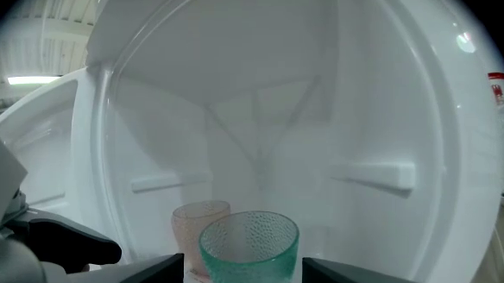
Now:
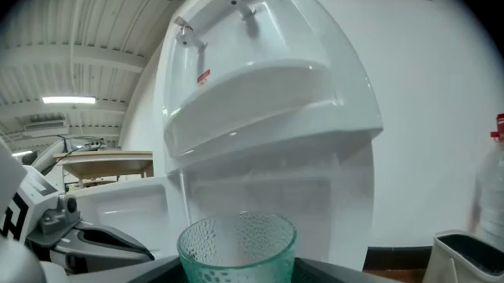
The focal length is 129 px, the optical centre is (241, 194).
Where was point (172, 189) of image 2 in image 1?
[86, 84]
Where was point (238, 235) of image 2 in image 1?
moved
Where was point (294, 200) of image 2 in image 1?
[275, 109]
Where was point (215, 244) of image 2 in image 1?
moved
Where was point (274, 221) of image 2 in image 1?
moved
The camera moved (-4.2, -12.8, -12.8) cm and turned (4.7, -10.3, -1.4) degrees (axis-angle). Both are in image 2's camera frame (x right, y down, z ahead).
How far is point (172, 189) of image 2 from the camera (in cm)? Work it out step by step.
Match in image 1: (86, 84)
Lens distortion: too large to triangulate
Depth by eye ~ 23.9 cm
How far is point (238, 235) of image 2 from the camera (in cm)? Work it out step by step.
Match in image 1: it moved, so can't triangulate
Depth by eye ~ 10.4 cm
